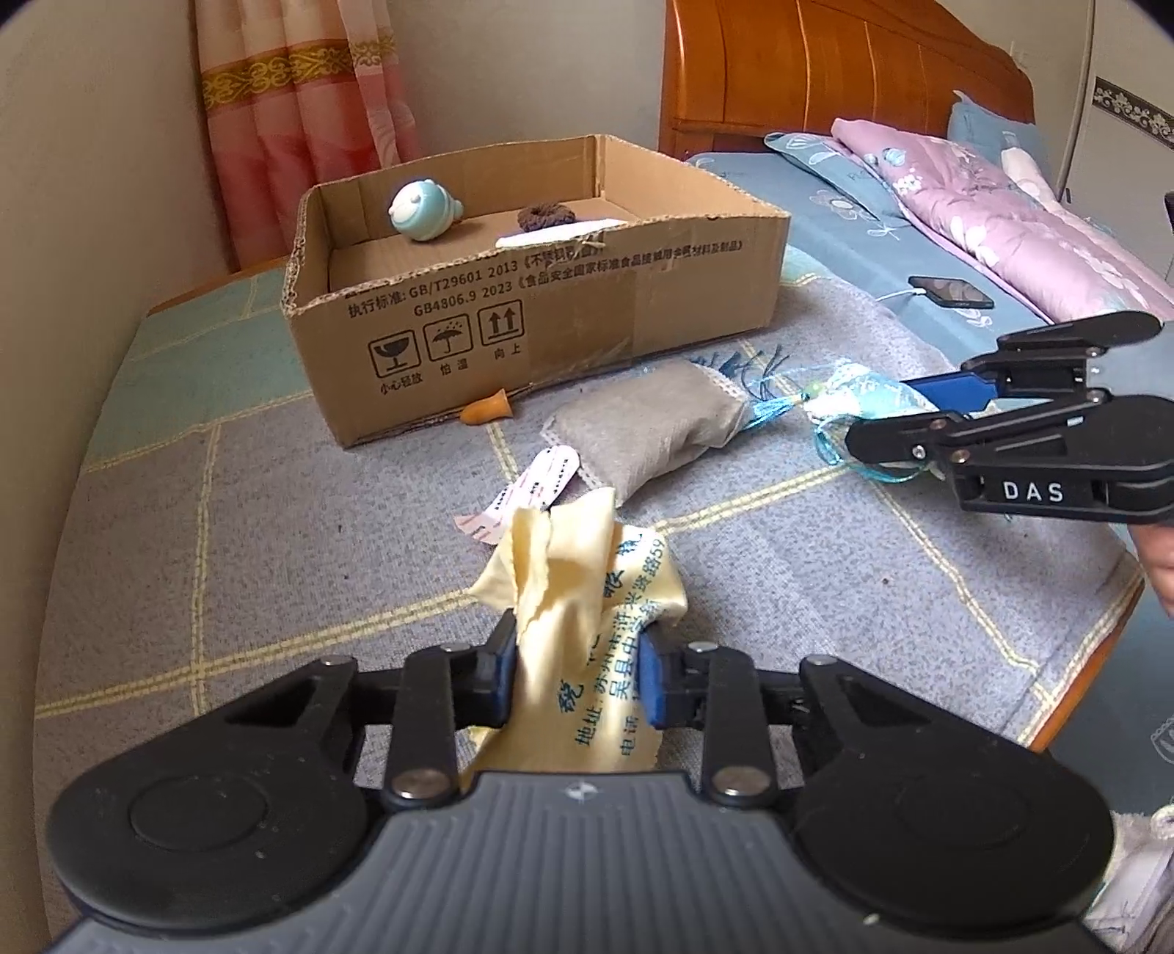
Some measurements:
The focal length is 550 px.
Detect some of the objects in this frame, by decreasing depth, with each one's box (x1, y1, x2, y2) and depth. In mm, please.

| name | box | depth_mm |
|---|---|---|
| blue pillow | [764, 132, 909, 228] | 950 |
| black smartphone | [908, 276, 994, 309] | 622 |
| pink curtain | [194, 0, 420, 268] | 549 |
| brown hair scrunchie | [517, 203, 577, 233] | 363 |
| light blue toy | [388, 179, 464, 242] | 343 |
| small orange object | [459, 389, 513, 425] | 246 |
| white paper tag | [453, 445, 580, 545] | 224 |
| gray drawstring pouch | [543, 360, 753, 505] | 221 |
| cardboard box | [282, 136, 789, 445] | 209 |

